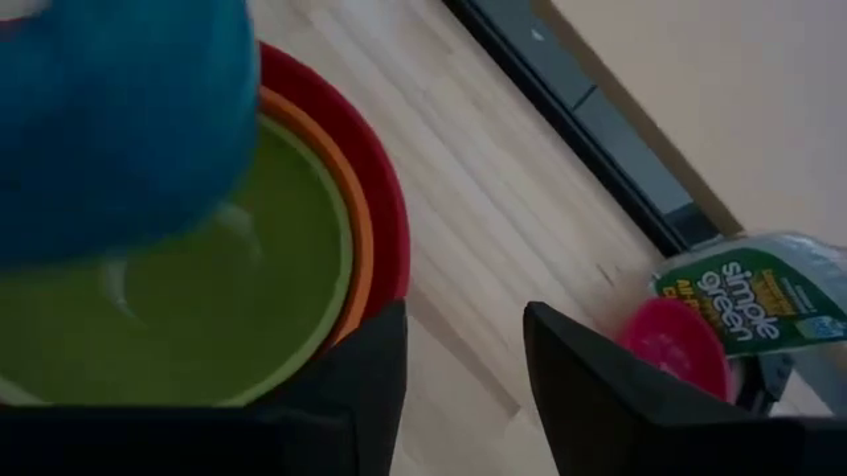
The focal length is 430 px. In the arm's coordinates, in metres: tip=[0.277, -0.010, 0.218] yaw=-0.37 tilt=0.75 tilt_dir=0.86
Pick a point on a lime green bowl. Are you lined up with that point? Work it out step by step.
Lime green bowl: at (226, 304)
Where the gripper would land, going straight down: (344, 364)
Error right in the picture ≈ -0.081 m
Error up in the picture ≈ 0.030 m
Picture right, in the arm's axes = (cos(yaw), sin(yaw)) = (cos(-0.37), sin(-0.37)) = (0.932, -0.362)
Picture up, in the arm's axes = (-sin(yaw), cos(yaw)) = (0.362, 0.932)
Move = error right × picture right + error up × picture up = -0.081 × (0.932, -0.362) + 0.030 × (0.362, 0.932) = (-0.065, 0.057) m
Goal = tip + move = (0.277, -0.010) + (-0.065, 0.057) = (0.212, 0.047) m
Length of the move = √((-0.065)² + 0.057²) = 0.086 m
Lined up (within 0.02 m)? 0.086 ≥ 0.02, so no
